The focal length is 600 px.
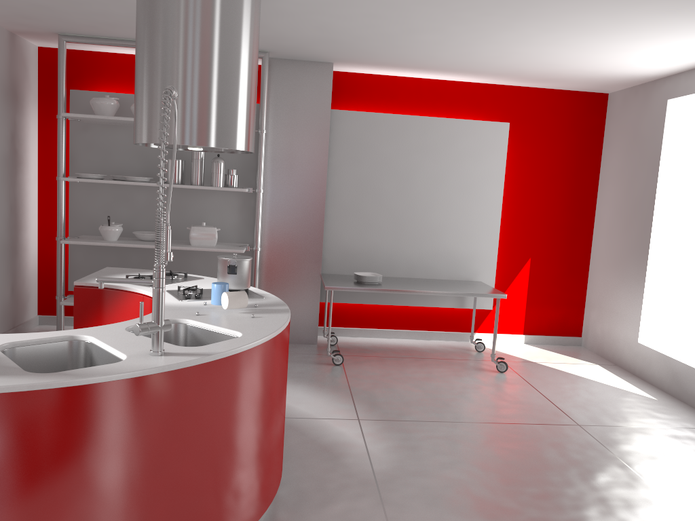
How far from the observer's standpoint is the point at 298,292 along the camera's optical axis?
222 inches

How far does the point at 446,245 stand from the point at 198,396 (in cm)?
404

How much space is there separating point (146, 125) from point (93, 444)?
1.76 m

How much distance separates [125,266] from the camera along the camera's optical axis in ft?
18.1

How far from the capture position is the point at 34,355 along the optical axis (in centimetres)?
216

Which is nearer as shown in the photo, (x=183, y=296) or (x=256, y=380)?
(x=256, y=380)

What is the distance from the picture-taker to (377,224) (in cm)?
569

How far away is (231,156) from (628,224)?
3717 mm

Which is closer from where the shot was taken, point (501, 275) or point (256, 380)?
point (256, 380)

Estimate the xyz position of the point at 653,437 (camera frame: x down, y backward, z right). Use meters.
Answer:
(1.16, -3.94, 2.00)

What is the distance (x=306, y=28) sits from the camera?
14.1 ft

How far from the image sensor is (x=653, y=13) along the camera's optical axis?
3.48 m

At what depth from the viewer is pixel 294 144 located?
17.9 ft

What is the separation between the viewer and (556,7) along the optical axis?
347cm

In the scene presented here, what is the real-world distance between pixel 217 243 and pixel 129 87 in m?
1.70

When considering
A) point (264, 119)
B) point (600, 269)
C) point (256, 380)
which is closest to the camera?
point (256, 380)

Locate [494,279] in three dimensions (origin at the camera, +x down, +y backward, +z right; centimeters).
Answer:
(18, -586, 143)

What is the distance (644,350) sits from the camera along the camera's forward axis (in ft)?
17.1

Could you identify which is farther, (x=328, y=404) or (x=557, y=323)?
(x=557, y=323)

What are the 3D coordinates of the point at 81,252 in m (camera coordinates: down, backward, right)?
(-0.07, -5.48, -2.42)

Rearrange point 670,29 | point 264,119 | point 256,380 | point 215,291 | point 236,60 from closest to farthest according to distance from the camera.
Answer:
point 256,380 → point 215,291 → point 236,60 → point 670,29 → point 264,119

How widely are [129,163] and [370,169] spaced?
86.3 inches

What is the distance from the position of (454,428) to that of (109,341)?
242 cm
